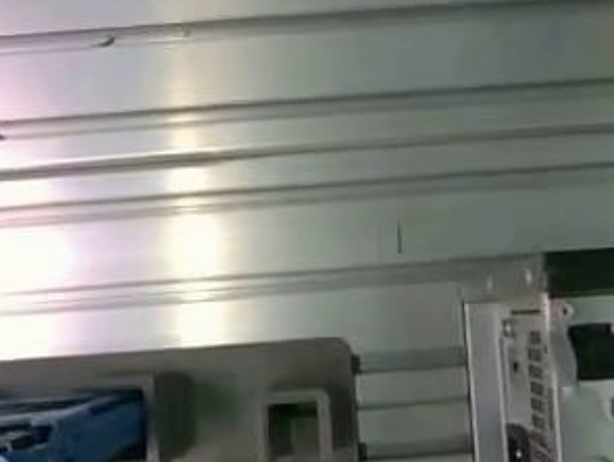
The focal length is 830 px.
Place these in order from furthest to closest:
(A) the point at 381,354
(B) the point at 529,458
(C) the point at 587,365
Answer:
(A) the point at 381,354 > (B) the point at 529,458 > (C) the point at 587,365

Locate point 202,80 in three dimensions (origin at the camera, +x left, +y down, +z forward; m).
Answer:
(0.047, -0.069, 0.391)

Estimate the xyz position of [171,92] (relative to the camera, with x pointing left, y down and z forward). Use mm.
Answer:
(62, -63, 392)

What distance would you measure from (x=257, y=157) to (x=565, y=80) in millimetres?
148

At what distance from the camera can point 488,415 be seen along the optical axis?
0.35 metres

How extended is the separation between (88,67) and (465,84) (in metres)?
0.17

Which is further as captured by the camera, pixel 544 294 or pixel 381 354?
pixel 381 354

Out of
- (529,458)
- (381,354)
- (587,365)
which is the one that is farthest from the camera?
(381,354)

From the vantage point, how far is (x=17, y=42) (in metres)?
0.40

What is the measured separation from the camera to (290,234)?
1.251 ft

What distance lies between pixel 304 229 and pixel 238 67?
0.267ft

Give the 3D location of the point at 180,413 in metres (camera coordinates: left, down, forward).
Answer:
(0.055, 0.080, 0.364)

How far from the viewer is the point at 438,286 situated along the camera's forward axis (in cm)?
37.5

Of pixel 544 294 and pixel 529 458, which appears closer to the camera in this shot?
pixel 544 294

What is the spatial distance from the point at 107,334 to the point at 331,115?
14.3 centimetres

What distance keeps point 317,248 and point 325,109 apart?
0.212ft

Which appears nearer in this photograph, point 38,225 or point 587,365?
point 587,365

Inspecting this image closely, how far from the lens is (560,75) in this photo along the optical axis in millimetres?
382

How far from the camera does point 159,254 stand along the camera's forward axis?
1.260 feet

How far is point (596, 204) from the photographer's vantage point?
1.228 ft

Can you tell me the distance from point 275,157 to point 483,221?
100 mm

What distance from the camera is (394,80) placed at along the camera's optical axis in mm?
386

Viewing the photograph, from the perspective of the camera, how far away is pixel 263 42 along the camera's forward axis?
1.284ft
